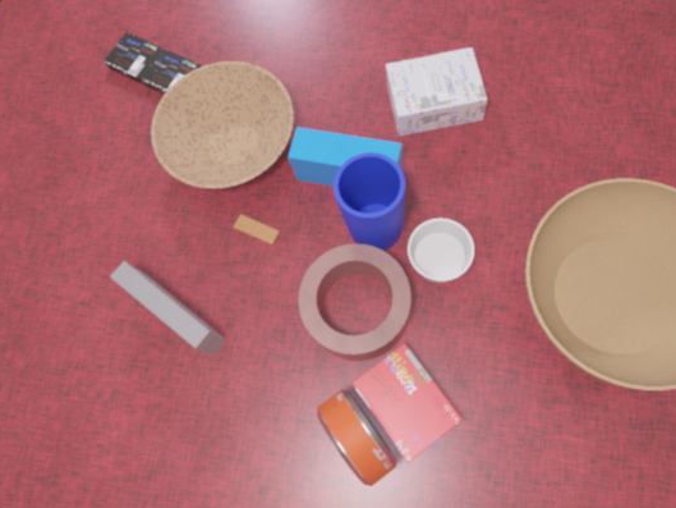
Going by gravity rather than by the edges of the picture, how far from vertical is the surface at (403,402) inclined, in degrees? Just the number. 90
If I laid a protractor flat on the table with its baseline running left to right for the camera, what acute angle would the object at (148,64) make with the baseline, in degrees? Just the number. 30
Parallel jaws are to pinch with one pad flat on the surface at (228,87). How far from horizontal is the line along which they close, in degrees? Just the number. 49
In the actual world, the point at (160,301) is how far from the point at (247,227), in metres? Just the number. 0.128
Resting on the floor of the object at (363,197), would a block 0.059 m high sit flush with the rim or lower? yes
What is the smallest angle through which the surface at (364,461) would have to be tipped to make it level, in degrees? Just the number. 33
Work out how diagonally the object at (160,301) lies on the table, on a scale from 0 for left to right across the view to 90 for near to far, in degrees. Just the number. 38
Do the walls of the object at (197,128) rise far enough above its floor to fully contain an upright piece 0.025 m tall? yes
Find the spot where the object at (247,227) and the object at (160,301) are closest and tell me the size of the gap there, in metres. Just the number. 0.100
